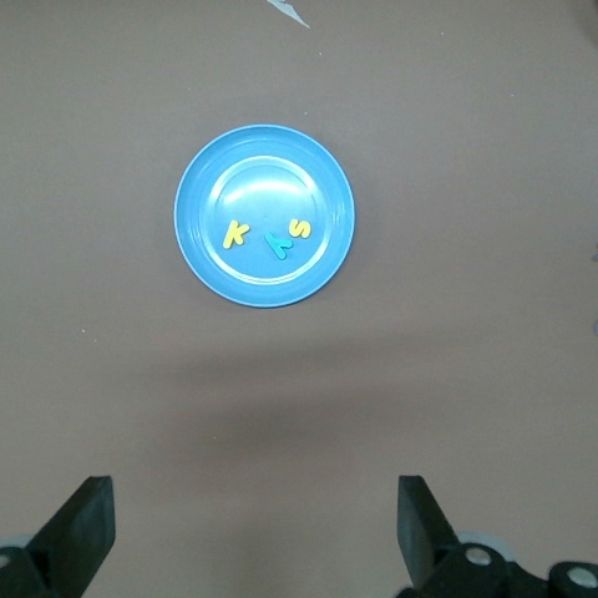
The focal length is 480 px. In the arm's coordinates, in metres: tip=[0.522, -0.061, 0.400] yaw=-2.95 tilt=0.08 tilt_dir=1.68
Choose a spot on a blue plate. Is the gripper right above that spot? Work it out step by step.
Blue plate: pixel (263, 211)
Going straight down, the gripper lands at: (280, 303)
Offset right in the picture ~ -0.018 m
Offset up in the picture ~ 0.103 m
Picture right, in the arm's axes = (cos(yaw), sin(yaw)) = (cos(-2.95), sin(-2.95)) = (-0.982, -0.190)
Picture up, in the arm's axes = (-sin(yaw), cos(yaw)) = (0.190, -0.982)
Move = offset right * picture right + offset up * picture up = -0.018 * (-0.982, -0.190) + 0.103 * (0.190, -0.982) = (0.037, -0.098) m
New position = tip + move = (0.522, -0.061) + (0.037, -0.098) = (0.559, -0.159) m
Distance to move = sqrt(0.037**2 + (-0.098)**2) = 0.105 m
Lined up (within 0.02 m)? 0.105 >= 0.02, so no
